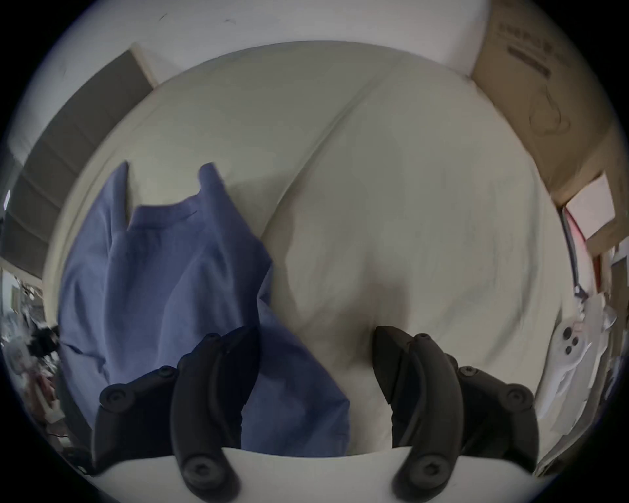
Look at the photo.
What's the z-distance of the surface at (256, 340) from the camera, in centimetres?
approx. 9.2 centimetres
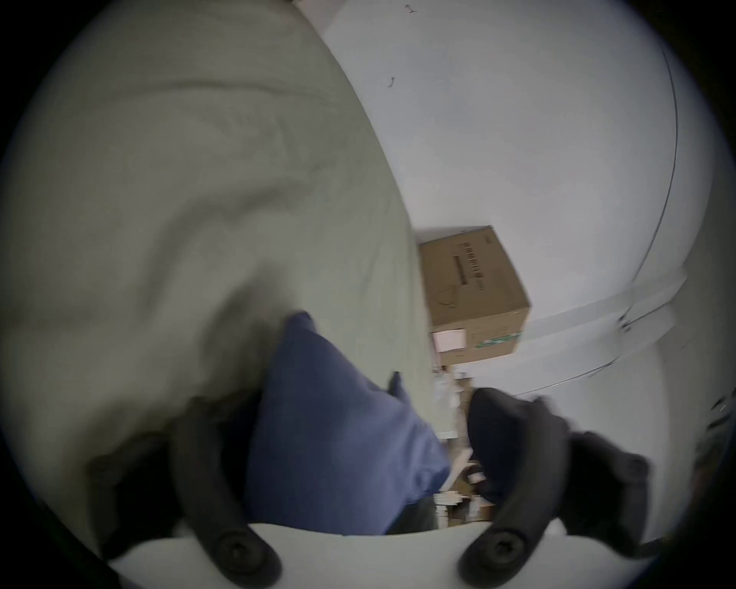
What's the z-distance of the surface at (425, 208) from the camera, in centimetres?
approx. 112.0 centimetres
